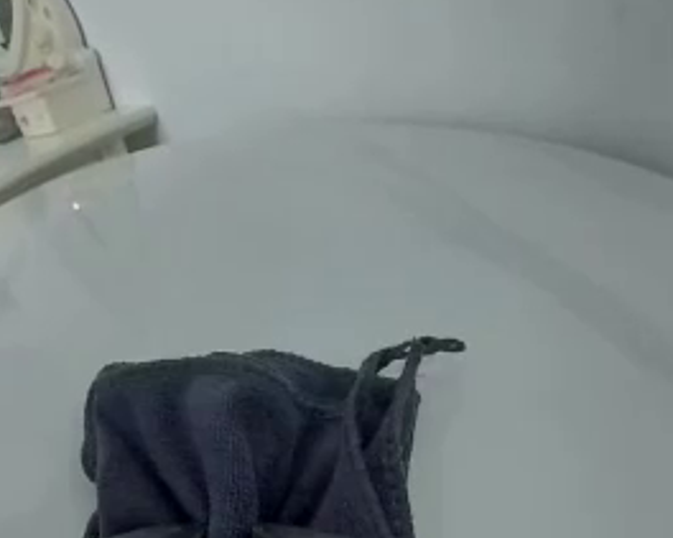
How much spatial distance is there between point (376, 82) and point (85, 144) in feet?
1.54

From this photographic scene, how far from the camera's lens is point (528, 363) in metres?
0.16

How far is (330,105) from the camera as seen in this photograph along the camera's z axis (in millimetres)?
518

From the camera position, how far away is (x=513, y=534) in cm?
10.3

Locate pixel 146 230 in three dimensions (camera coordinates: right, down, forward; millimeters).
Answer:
(-137, -32, 261)

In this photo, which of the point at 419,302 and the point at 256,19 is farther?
the point at 256,19

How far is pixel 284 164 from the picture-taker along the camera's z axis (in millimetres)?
349

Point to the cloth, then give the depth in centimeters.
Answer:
(248,437), 10.3 centimeters

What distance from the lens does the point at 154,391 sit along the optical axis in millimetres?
108

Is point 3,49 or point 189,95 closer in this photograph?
point 189,95

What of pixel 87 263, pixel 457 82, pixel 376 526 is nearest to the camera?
pixel 376 526

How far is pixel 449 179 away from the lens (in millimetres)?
311

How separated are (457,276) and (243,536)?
16.5 cm

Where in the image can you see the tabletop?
[615, 383]

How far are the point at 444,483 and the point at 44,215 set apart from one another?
0.39 metres

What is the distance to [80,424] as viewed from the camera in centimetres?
12.7

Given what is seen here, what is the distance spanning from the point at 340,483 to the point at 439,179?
25.8 cm

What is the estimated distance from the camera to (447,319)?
18.2 cm

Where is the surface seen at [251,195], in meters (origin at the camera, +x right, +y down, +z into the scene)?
(-0.065, -0.059, 0.298)
